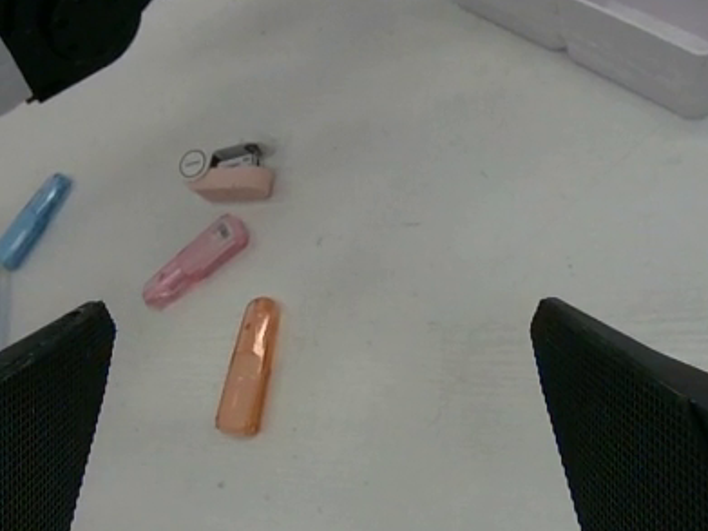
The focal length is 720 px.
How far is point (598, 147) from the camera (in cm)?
41.1
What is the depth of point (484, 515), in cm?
36.3
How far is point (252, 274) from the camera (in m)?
0.47
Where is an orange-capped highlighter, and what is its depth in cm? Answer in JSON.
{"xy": [245, 394], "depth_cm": 42.9}
